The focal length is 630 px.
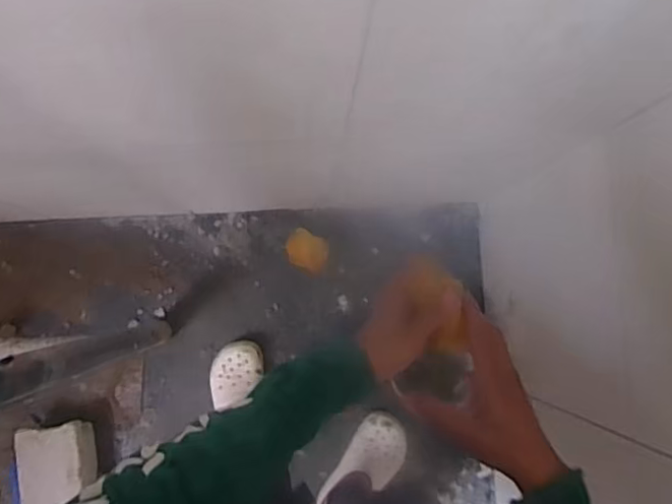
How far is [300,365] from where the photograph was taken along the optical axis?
0.550 m

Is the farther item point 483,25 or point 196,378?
point 196,378

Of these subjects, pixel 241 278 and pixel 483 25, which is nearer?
pixel 483 25

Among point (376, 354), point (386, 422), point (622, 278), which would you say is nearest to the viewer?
point (376, 354)

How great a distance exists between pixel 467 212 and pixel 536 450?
2.905 ft

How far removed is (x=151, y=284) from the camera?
1411mm

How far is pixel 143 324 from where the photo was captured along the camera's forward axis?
1391 millimetres

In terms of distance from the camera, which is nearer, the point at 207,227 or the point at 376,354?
the point at 376,354

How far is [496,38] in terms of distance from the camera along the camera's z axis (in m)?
1.220

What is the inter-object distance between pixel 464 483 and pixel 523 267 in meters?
0.510

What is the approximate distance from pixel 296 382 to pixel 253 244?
89.3 cm

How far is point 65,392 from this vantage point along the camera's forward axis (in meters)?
1.398

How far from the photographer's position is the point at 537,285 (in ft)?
3.892

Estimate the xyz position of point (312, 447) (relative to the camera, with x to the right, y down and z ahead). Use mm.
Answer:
(-54, 445, 1434)

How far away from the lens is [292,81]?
1088 mm

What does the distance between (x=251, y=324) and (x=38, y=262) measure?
51.0 centimetres

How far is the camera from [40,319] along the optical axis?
142.0cm

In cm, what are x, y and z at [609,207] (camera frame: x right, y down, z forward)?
(34.4, -5.6, 81.1)

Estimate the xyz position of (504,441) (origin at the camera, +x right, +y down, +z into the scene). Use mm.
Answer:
(149, 168, 566)

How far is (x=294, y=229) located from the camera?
1.413 metres

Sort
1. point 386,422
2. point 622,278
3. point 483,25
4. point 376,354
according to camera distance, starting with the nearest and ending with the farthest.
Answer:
point 376,354 → point 622,278 → point 483,25 → point 386,422

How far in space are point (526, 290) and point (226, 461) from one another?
0.871 meters

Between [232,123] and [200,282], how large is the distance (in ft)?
1.516
